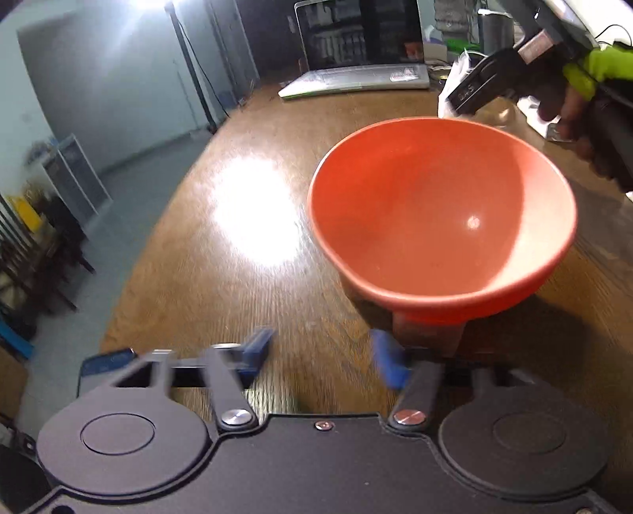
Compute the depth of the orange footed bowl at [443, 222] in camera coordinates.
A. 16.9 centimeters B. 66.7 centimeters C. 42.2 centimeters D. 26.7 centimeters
A
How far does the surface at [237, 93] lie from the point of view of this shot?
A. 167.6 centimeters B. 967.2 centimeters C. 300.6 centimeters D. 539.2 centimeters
C
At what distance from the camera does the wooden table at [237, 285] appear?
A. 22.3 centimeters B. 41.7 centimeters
A
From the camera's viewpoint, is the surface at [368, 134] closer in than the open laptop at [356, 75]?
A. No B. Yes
B
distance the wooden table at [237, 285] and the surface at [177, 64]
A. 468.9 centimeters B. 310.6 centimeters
B
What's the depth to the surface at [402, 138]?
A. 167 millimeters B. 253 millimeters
A
